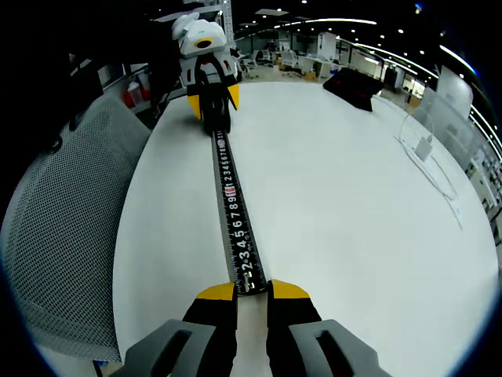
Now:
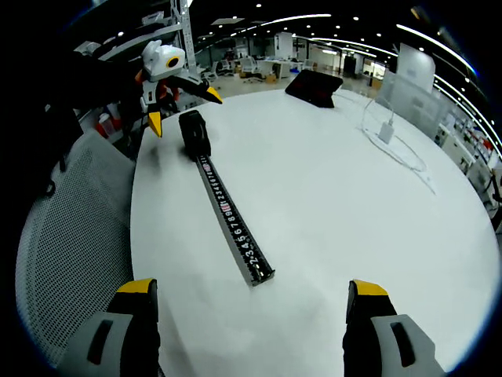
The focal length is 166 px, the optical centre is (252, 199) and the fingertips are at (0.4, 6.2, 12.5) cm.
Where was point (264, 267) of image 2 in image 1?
[258, 277]
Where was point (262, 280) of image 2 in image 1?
[250, 294]
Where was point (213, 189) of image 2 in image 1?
[221, 168]
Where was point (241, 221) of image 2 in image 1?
[245, 211]
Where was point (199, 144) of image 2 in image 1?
[218, 118]
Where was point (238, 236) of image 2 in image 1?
[235, 229]
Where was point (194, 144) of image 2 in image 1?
[213, 118]
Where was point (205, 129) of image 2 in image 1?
[226, 102]
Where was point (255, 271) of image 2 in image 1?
[244, 279]
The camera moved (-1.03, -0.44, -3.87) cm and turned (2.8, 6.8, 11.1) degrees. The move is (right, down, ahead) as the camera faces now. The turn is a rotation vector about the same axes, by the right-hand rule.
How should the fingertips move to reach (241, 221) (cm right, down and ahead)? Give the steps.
Same point in image 1: (245, 211)
Lens distortion: small
Corrected for the turn = (245, 211) rotated by (-2.8, -6.8, -11.1) degrees = (228, 222)
Parallax in x = 228 - 241 = -13 px
Pixels from centre = 228 - 252 = -24 px
Depth = (focal length * move right - pixels from centre * move ahead) / parallax = (166 * (-1.03) - (-24) * (-3.87)) / (-13) = (-170.98 - 92.88) / (-13) = -263.86 / (-13) = 20.3 cm
Right of the camera = (x - centre x) * depth / focal length = (241 - 252) * 20.3 / 166 = -1.3 cm
Down from the camera = (y - centre y) * depth / focal length = (221 - 199) * 20.3 / 166 = 2.7 cm
From the fingertips = (right, down, depth) - fingertips = (-1.3, 2.7, 20.3) - (0.4, 6.2, 12.5) = (-1.7, -3.5, 7.8) cm
Between the fingers? no
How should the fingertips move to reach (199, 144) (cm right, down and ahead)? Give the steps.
Same point in image 1: (218, 118)
Lens distortion: too large to triangulate
Estimated depth ≈ 28.3 cm
Right of the camera ≈ -9.8 cm
Down from the camera ≈ -9.9 cm
From the fingertips = (right, down, depth) - fingertips = (-9.8, -9.9, 28.3) - (0.4, 6.2, 12.5) = (-10.2, -16.1, 15.8) cm
Between the fingers? no
